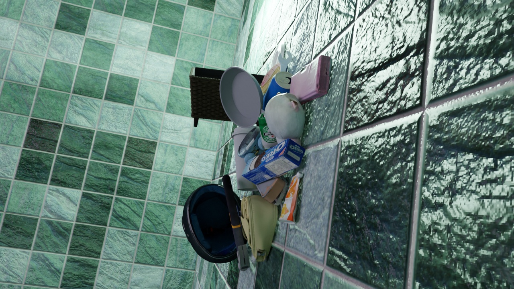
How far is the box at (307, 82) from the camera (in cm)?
94.7
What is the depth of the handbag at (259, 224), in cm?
112.1
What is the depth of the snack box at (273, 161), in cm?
98.7
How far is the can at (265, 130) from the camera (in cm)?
105.3
